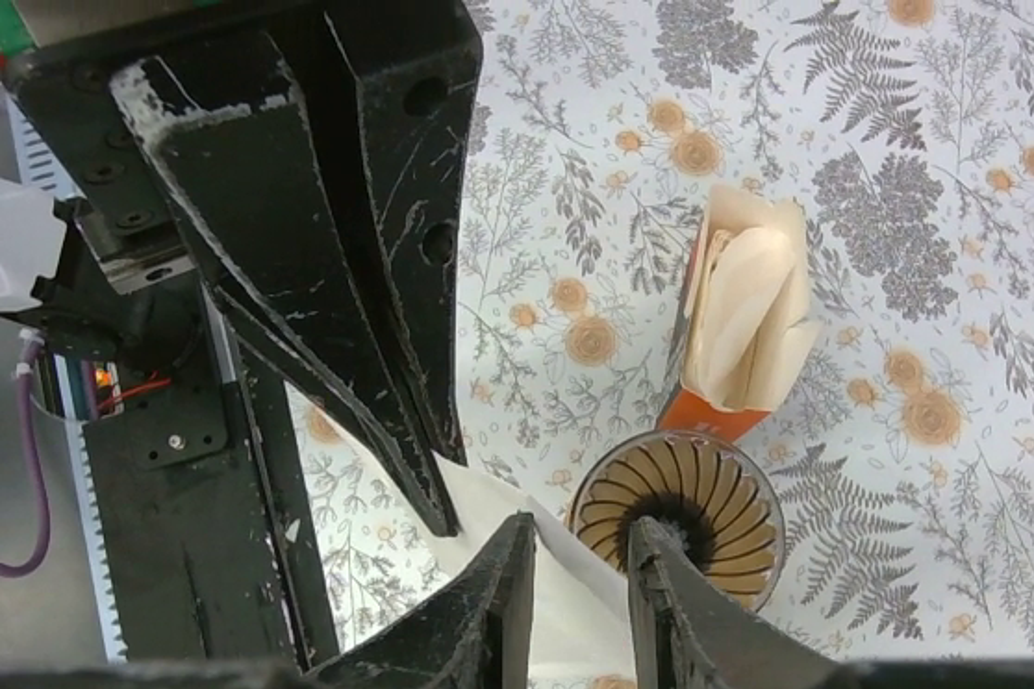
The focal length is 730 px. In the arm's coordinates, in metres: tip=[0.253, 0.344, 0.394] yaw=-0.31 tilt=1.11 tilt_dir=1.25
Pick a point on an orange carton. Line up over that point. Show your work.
Orange carton: pixel (727, 412)
Spot straight below the gripper: (567, 591)
Offset right in the picture ≈ 0.093 m
Offset up in the picture ≈ 0.098 m
Picture right, in the arm's axes = (cos(yaw), sin(yaw)) = (cos(-0.31), sin(-0.31)) = (0.952, -0.305)
Picture up, in the arm's axes = (-sin(yaw), cos(yaw)) = (0.305, 0.952)
Move = offset right × picture right + offset up × picture up = 0.093 × (0.952, -0.305) + 0.098 × (0.305, 0.952) = (0.118, 0.065) m
Goal = tip + move = (0.253, 0.344) + (0.118, 0.065) = (0.371, 0.409) m
Distance to move = √(0.118² + 0.065²) = 0.135 m
Lined up already (within 0.02 m)? 0.135 ≥ 0.02, so no
